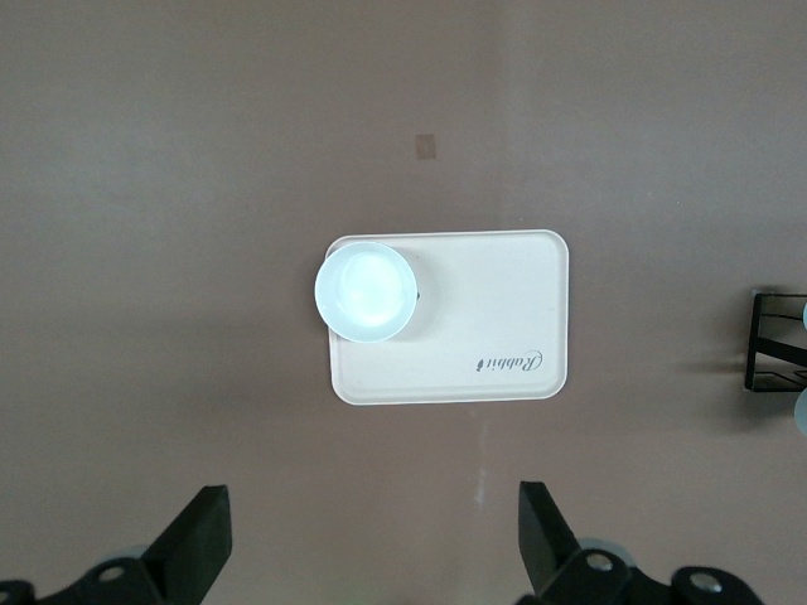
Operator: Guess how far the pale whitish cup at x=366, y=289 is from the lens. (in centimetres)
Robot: About 60.7 cm
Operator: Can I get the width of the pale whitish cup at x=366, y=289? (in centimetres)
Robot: About 11.9 cm
